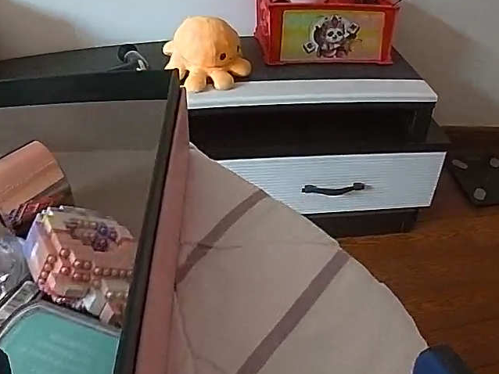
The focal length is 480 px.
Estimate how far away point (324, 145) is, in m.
1.081
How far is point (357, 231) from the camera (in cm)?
124.3
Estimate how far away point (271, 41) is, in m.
1.095
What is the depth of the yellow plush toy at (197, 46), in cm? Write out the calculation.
True size: about 18.1 cm
Endpoints: (178, 26), (234, 84)
Size in the image = sqrt((234 - 178)^2 + (84 - 26)^2) = 81 px
Distance from the camera = focal length * true size / size in the image = 480 * 18.1 / 81 = 107.3 cm
